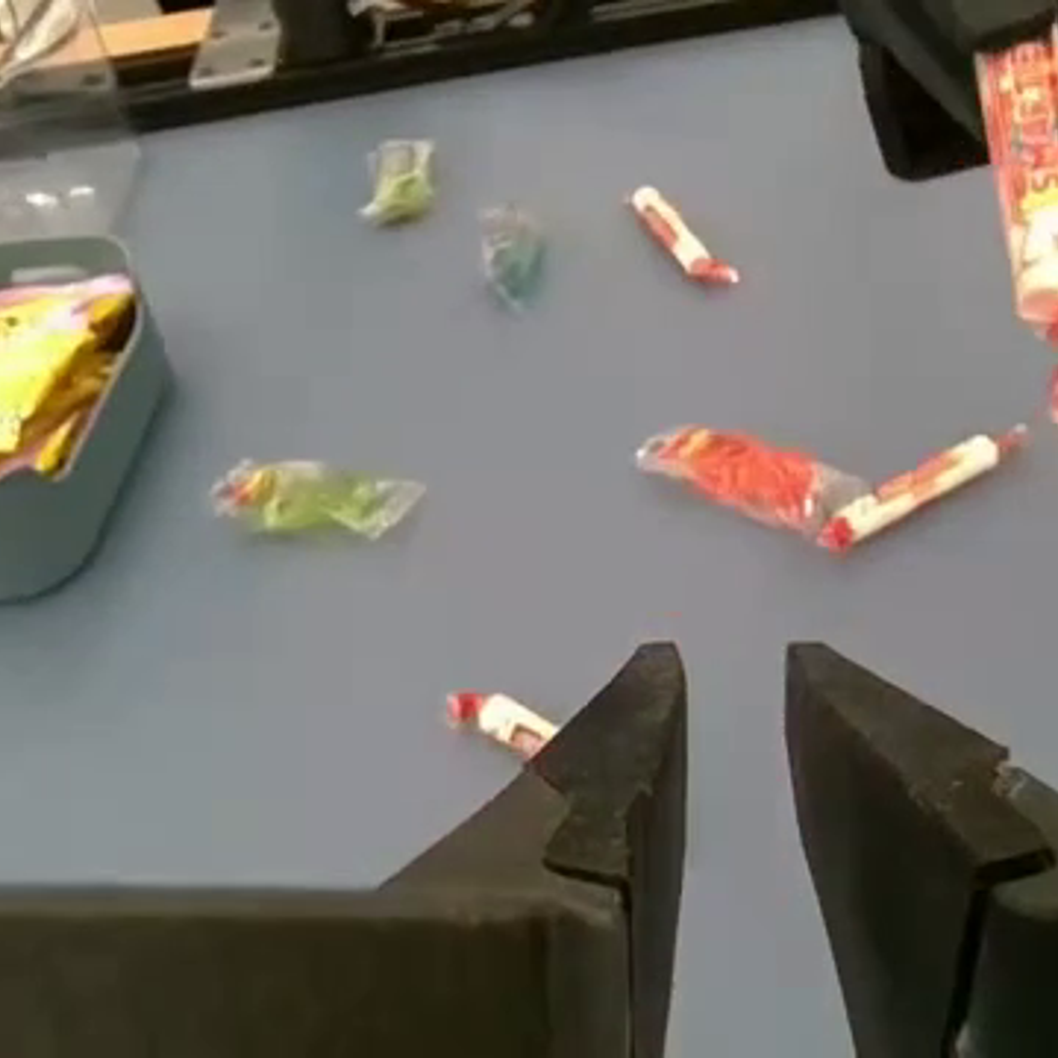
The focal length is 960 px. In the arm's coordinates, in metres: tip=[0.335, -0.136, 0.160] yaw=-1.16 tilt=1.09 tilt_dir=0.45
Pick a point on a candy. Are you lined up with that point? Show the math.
Candy: pixel (1038, 177)
Going straight down, the gripper lands: below the picture
Offset right in the picture ≈ 0.043 m
Offset up in the picture ≈ 0.056 m
Picture right, in the arm's axes = (cos(yaw), sin(yaw)) = (cos(-1.16), sin(-1.16)) = (0.399, -0.917)
Picture up, in the arm's axes = (-sin(yaw), cos(yaw)) = (0.917, 0.399)
Move = offset right × picture right + offset up × picture up = 0.043 × (0.399, -0.917) + 0.056 × (0.917, 0.399) = (0.069, -0.017) m
Target = tip + move = (0.335, -0.136) + (0.069, -0.017) = (0.404, -0.153) m
Length of the move = √(0.069² + (-0.017)²) = 0.071 m
Lined up (within 0.02 m)? 0.071 ≥ 0.02, so no
